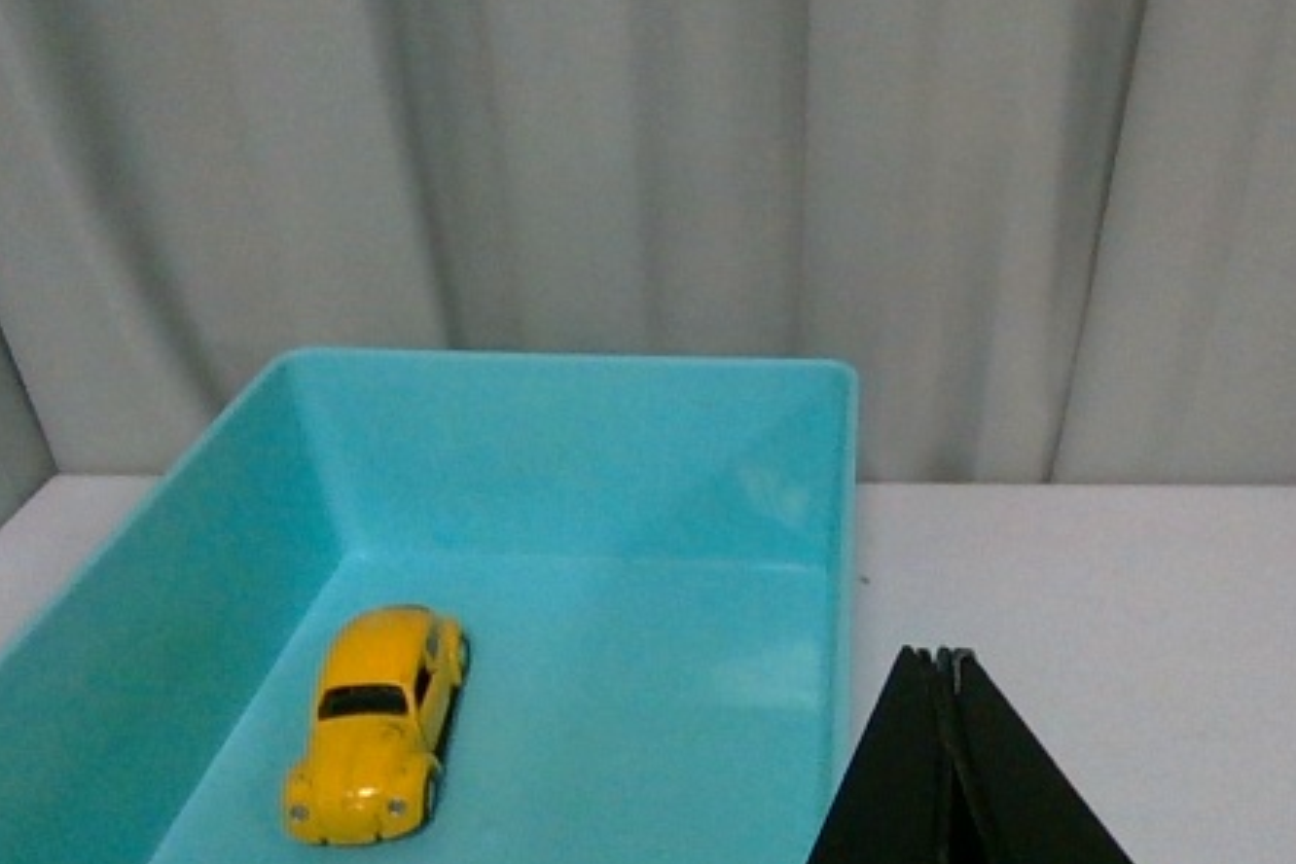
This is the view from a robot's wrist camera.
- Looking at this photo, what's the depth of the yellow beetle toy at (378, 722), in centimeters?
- Approximately 39.2 centimeters.
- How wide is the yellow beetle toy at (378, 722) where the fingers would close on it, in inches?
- 1.8 inches, roughly.
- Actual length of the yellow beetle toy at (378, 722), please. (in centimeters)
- I make the yellow beetle toy at (378, 722) about 9.0 centimeters.
